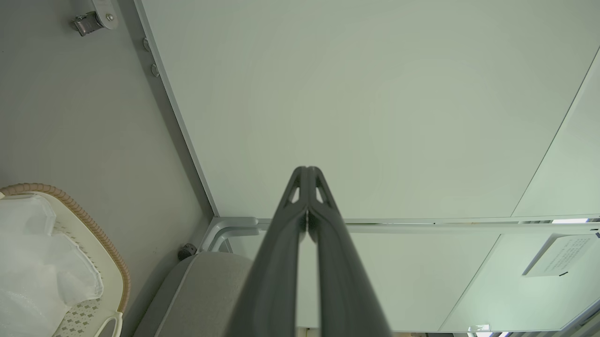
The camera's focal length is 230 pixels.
What's the depth to the basket seen at (93, 230) in cm? No need to be exact. Say it as you would aloud. Thirty-five centimetres
I'd like the distance from the camera to the point at (145, 128). (Unit: cm) No need to be exact. Say it as you would aloud. Sixty-five centimetres
How far does the camera sit from the point at (431, 318) in cm? No need to be exact. Say it as you would aloud. One hundred thirty centimetres
Give me the depth of the point at (224, 265). (Unit: cm) No need to be exact. Say it as you would aloud. Sixty-eight centimetres
Let me know the depth of the point at (415, 158). (Unit: cm) No need to be exact. Say it as you would aloud. Seventy-one centimetres
Tell me how far into the scene the point at (53, 62) sits, measured from the camera. (Unit: cm) No need to be exact. Say it as you would aloud. Forty-one centimetres
Next, the distance between the point at (145, 128) and the basket seen at (93, 230). (Unit: cm) No need to be exact. Say it as you would aloud. Thirty-eight centimetres
